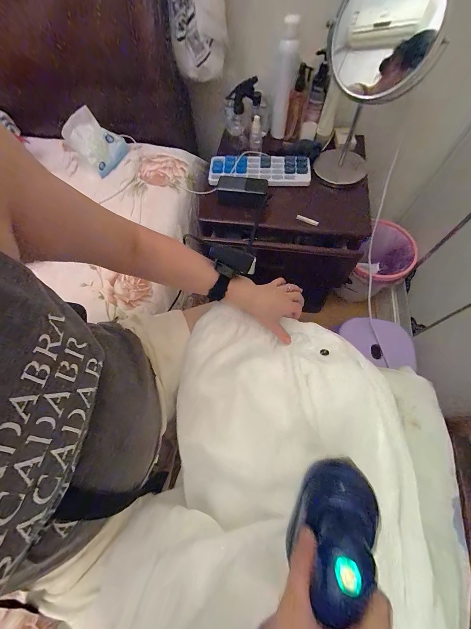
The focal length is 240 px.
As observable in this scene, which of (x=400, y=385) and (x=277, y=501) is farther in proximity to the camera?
(x=400, y=385)

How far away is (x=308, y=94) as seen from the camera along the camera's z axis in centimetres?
65.1

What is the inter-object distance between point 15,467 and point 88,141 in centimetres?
80.6

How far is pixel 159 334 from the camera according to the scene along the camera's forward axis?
0.455 meters

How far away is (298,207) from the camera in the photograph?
2.201 ft

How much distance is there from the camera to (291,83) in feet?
2.121

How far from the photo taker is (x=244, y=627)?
30.6 centimetres

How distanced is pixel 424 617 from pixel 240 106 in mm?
1074

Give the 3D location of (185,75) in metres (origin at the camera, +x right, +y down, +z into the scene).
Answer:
(-0.134, -0.636, 0.652)

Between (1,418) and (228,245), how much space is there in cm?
60.5

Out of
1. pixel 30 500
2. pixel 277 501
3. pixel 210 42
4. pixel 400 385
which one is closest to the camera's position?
pixel 30 500

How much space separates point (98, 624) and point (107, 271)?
23.15 inches

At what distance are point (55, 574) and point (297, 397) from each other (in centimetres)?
41.3

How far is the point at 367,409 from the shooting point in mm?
431

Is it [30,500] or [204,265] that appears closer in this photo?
[30,500]

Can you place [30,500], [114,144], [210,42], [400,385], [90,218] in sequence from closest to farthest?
[30,500]
[90,218]
[400,385]
[210,42]
[114,144]

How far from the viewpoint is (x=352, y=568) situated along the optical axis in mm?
168

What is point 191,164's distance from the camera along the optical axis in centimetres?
75.0

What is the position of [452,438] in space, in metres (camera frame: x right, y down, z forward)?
(0.392, 0.223, 0.442)

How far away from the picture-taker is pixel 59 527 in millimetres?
258

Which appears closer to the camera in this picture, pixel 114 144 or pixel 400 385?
pixel 400 385

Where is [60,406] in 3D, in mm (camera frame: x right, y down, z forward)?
(-157, 82, 219)

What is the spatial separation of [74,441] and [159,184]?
0.668 meters
